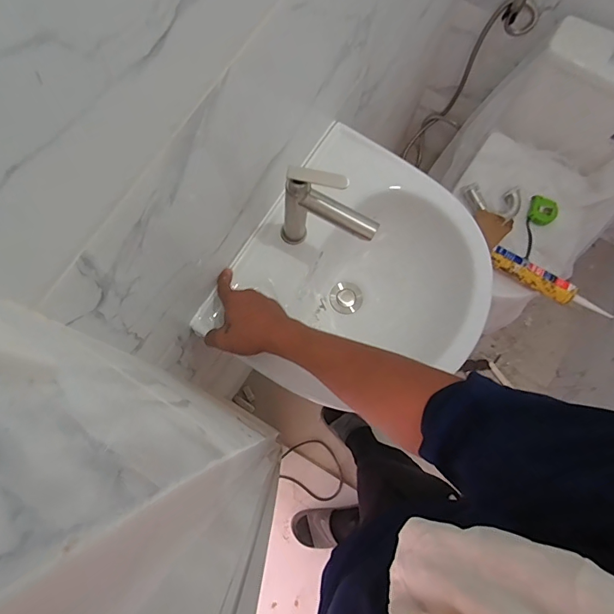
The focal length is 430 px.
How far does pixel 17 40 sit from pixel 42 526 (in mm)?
221

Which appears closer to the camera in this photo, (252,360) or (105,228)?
(105,228)

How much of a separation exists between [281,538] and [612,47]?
144.6cm

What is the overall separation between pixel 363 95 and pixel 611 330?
982 mm

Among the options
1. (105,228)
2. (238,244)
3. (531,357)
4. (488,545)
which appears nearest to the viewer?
(488,545)

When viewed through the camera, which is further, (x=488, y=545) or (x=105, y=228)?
(x=105, y=228)

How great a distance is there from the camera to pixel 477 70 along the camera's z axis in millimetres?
1275

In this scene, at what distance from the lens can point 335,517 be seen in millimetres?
1238

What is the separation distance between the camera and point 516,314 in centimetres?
122.2

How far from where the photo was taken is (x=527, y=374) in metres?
1.432

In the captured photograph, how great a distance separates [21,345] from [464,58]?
1420mm

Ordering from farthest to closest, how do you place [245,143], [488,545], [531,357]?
[531,357], [245,143], [488,545]

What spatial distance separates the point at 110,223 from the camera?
0.333 m

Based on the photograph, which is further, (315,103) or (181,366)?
(181,366)

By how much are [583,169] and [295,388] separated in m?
0.979

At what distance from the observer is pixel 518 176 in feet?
3.679

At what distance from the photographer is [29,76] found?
25.0 cm

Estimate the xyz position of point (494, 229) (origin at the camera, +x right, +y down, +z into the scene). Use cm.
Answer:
(45.9, -18.9, 109.4)

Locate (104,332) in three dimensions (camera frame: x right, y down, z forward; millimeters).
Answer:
(-192, 24, 400)

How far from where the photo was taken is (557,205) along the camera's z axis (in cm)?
111.1

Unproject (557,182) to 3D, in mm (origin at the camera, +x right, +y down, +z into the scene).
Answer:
(629, -312, 1129)

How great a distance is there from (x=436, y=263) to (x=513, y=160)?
0.646 m

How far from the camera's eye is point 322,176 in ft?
1.666
